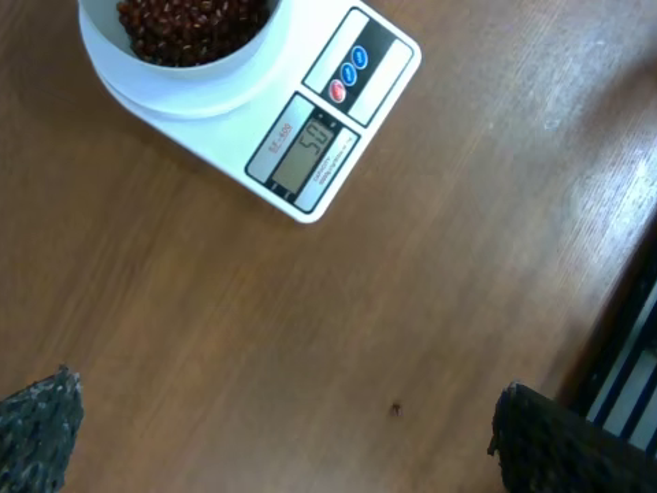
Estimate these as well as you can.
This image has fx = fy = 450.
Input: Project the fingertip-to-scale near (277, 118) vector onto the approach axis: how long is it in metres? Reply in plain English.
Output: 0.243 metres or so.
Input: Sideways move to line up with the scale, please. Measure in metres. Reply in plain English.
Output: Just about 0.012 metres left.
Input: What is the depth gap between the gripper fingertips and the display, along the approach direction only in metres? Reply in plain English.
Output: 0.239 metres more.
